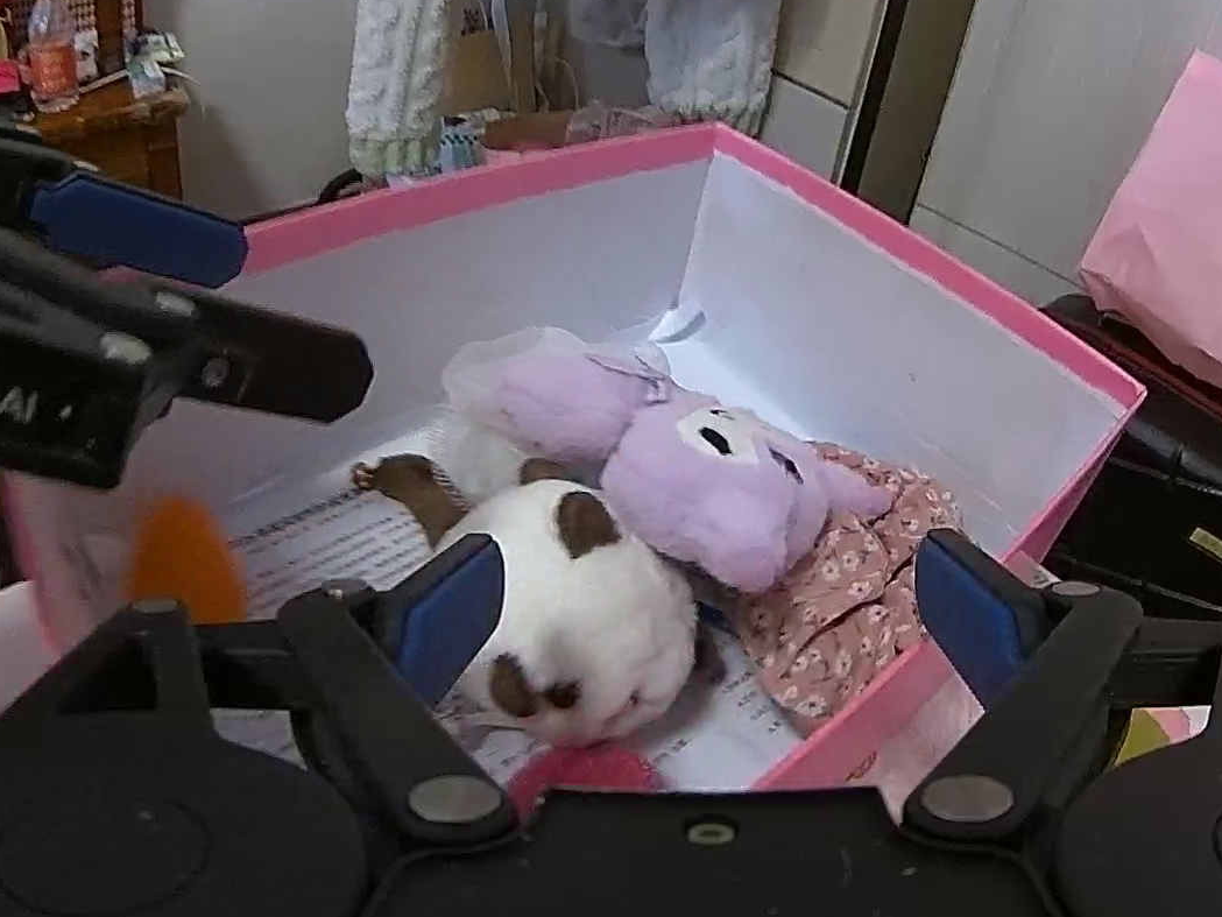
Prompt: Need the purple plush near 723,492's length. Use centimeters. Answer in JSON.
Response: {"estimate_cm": 10.9}

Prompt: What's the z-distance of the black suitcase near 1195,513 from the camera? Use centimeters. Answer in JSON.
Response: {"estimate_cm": 66.6}

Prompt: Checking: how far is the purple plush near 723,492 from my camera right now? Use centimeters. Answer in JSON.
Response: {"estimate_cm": 21.9}

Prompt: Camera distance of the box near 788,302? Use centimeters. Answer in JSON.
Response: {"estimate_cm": 35.7}

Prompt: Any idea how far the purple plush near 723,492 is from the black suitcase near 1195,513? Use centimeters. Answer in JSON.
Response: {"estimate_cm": 62.4}

